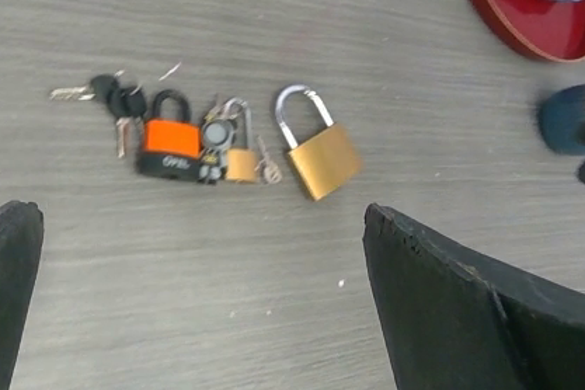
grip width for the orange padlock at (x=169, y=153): 4 cm.
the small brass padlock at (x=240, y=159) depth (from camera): 46 cm.
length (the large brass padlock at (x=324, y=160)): 10 cm.
